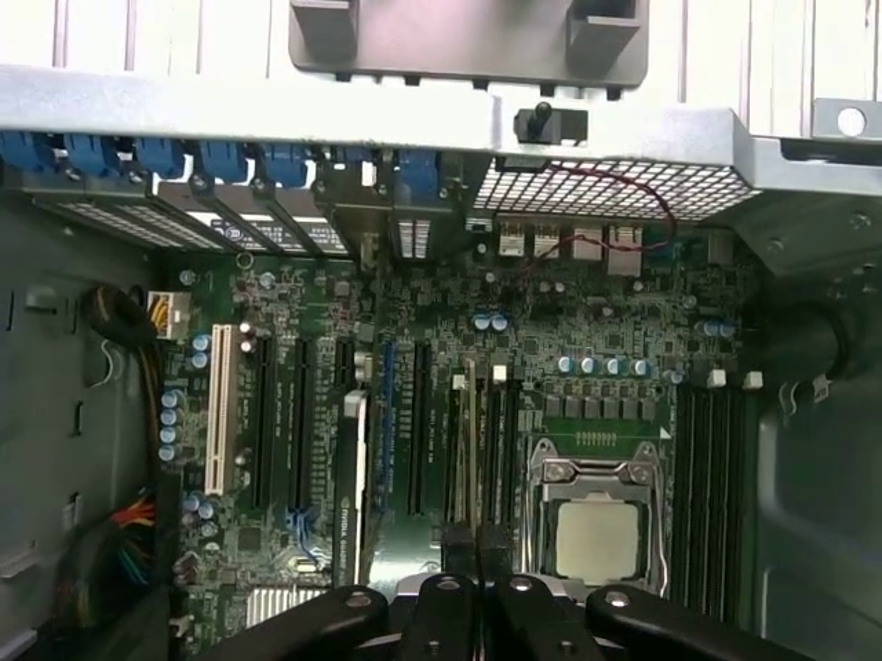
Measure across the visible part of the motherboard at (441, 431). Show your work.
Real size ≈ 27.2 cm
Endpoints: (161, 457), (676, 411)
Size in pixels = √((676 - 161)² + (457 - 411)²) = 517 px
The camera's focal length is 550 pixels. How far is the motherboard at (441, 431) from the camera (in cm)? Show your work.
Distance = focal length · real size / size in pixels = 550 · 27.2 / 517 = 28.9 cm
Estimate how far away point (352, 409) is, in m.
0.229
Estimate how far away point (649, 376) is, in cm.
29.7
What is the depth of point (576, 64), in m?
0.314
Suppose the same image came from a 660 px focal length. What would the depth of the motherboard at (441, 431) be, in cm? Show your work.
Distance = focal length · real size / size in pixels = 660 · 27.2 / 517 = 34.7 cm
